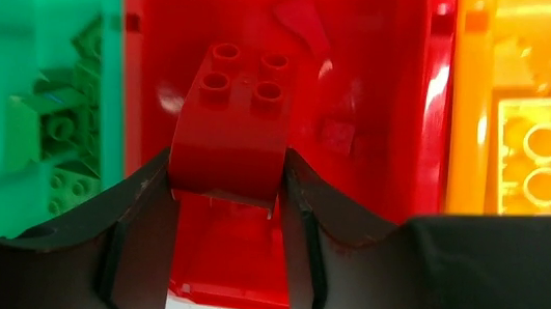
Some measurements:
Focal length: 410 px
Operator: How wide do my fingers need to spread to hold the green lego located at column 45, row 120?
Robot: The width across the green lego located at column 45, row 120 works out to 1.8 inches.
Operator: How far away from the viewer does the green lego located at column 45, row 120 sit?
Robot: Relative to the camera, the green lego located at column 45, row 120 sits at a depth of 8.7 inches.
